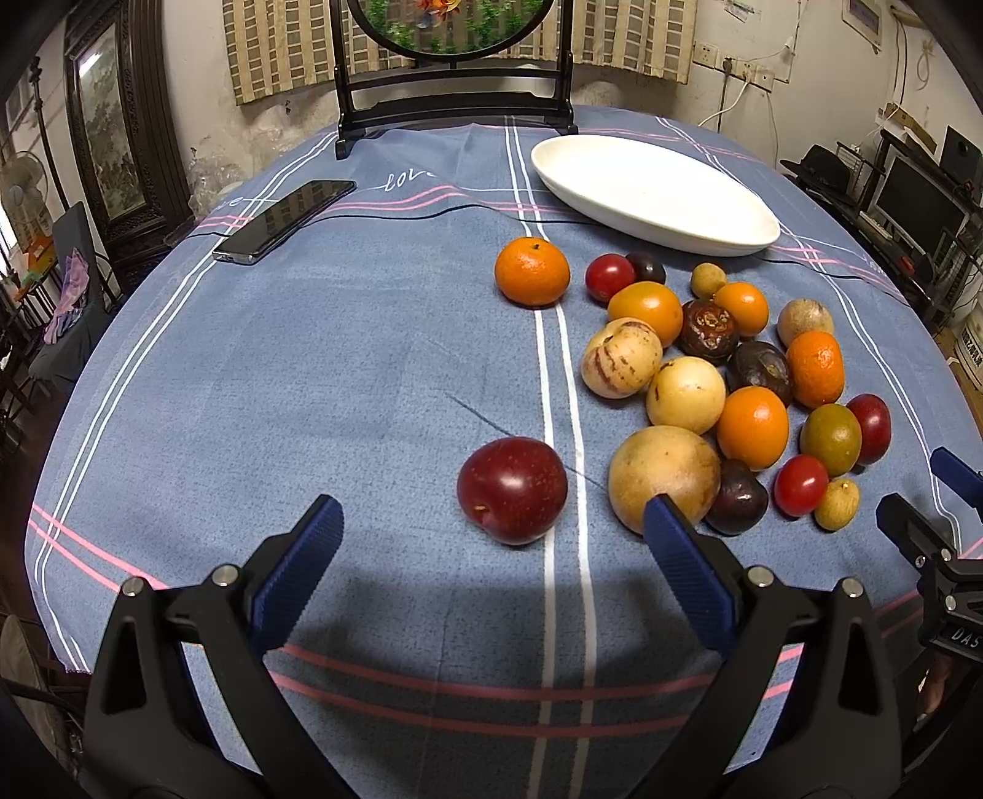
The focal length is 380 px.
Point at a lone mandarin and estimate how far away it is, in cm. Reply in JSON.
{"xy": [532, 271], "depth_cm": 20.2}
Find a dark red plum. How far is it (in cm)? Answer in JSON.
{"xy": [512, 490], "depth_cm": 11.9}
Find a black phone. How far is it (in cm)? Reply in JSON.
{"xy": [286, 220], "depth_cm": 29.7}
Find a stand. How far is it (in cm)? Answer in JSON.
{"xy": [455, 74], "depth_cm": 41.8}
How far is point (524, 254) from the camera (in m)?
0.203
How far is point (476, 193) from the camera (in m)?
0.323
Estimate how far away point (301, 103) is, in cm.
88.3
